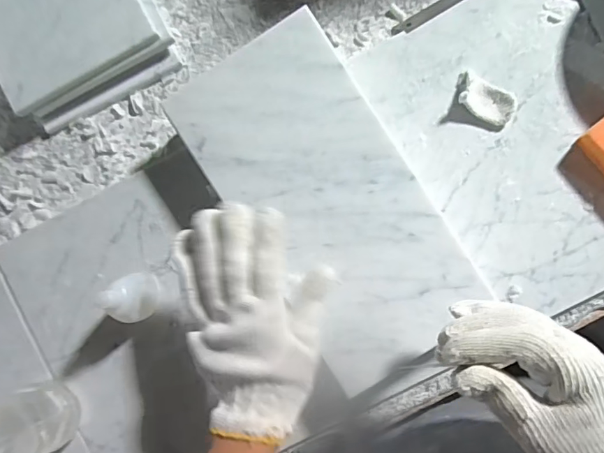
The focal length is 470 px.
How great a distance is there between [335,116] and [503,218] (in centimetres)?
18.3

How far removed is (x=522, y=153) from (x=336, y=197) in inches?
7.23

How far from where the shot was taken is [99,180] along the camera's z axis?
1.628 feet

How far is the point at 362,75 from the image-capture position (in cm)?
45.9

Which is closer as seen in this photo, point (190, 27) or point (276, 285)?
point (276, 285)

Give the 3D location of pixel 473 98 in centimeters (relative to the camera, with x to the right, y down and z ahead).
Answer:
(16.0, -11.8, 43.3)

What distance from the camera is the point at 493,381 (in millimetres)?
254

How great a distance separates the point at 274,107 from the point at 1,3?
285 millimetres

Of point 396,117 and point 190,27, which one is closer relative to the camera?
point 396,117

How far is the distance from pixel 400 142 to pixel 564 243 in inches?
7.14

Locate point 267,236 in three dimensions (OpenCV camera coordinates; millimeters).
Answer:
(-24, 8, 346)

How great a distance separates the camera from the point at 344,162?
0.404 meters

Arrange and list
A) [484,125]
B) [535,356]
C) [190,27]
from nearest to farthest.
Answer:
[535,356] → [484,125] → [190,27]

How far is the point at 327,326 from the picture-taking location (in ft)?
1.260

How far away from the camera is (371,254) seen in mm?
392

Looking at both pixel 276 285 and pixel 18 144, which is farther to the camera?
pixel 18 144

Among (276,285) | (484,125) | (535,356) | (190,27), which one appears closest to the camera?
(535,356)

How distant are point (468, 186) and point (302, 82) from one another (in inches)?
7.02

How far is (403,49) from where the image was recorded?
45.7 centimetres

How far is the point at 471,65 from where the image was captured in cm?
44.5

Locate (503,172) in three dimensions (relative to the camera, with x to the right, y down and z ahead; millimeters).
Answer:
(190, -51, 430)

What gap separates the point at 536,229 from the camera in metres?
0.422

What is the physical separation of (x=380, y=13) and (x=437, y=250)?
0.813 ft
